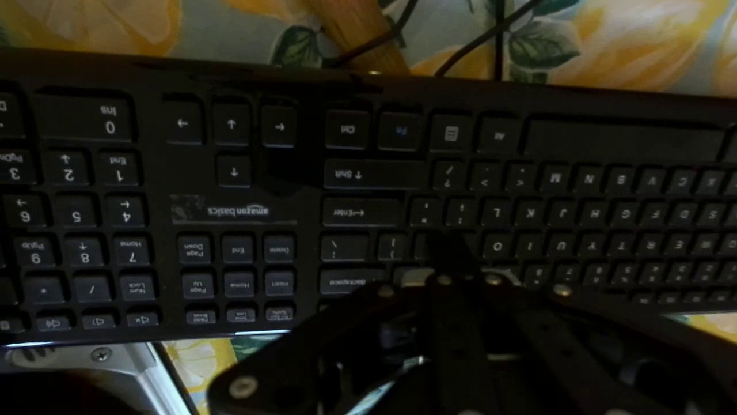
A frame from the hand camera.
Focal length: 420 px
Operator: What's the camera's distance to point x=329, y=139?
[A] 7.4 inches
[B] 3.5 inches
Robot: [A] 7.4 inches
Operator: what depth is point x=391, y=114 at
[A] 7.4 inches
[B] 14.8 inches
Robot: [A] 7.4 inches
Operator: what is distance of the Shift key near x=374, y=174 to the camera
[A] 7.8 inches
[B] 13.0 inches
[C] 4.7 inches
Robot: [A] 7.8 inches
